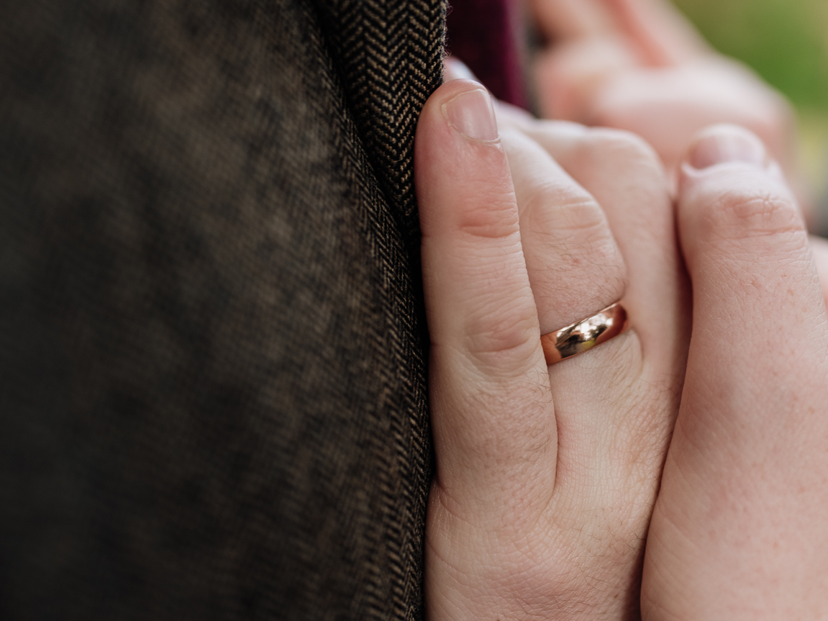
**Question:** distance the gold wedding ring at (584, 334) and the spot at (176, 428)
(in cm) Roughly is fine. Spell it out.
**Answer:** nine centimetres

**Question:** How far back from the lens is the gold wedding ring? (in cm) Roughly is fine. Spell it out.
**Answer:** nineteen centimetres

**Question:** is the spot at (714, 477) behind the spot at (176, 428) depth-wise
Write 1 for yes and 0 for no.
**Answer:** 1

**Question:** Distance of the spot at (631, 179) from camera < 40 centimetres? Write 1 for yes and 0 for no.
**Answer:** 1

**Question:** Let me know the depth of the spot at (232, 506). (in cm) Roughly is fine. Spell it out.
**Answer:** fourteen centimetres

